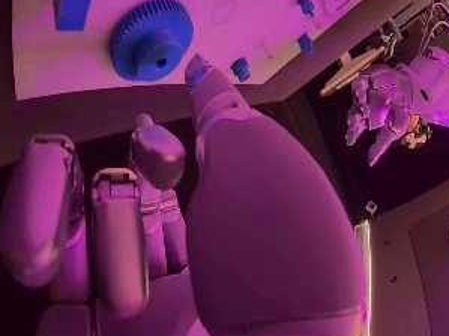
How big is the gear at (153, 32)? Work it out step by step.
Actual size ~ 5.6 cm
Edges: (126, 78), (174, 0)
Size in the image = sqrt((174 - 126)**2 + (78 - 0)**2) = 92 px
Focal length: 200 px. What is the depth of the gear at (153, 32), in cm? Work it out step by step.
Depth = focal length * actual size / size in the image = 200 * 5.6 / 92 = 12.2 cm
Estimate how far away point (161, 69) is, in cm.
14.0
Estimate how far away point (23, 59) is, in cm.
8.8
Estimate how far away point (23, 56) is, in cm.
8.7
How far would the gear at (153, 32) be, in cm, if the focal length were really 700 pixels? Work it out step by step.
Depth = focal length * actual size / size in the image = 700 * 5.6 / 92 = 42.6 cm
